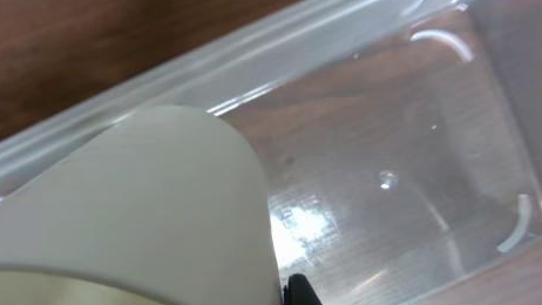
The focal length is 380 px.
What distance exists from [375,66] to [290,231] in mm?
111

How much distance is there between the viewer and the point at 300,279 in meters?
0.09

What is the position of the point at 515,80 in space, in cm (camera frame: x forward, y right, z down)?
(23.2, 14.9, -4.4)

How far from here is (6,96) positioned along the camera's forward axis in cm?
21.6

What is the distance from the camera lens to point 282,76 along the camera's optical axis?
223mm

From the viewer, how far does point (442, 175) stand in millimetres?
233

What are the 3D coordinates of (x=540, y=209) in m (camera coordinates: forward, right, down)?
(0.239, 0.170, 0.036)

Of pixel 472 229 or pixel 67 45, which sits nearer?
pixel 67 45

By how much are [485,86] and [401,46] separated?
0.06 m

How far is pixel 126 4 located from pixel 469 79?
207 mm

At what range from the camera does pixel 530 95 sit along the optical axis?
0.23 meters

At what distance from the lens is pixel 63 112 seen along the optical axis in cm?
21.8

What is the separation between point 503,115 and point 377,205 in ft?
0.32

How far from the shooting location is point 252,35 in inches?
8.67

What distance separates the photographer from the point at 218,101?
22.2 centimetres

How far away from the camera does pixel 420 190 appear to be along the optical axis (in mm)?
233

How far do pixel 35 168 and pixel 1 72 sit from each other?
0.06 m

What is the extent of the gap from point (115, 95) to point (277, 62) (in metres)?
0.10

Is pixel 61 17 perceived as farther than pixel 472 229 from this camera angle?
No

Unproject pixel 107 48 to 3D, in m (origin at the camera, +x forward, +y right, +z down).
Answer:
(0.217, -0.093, -0.059)
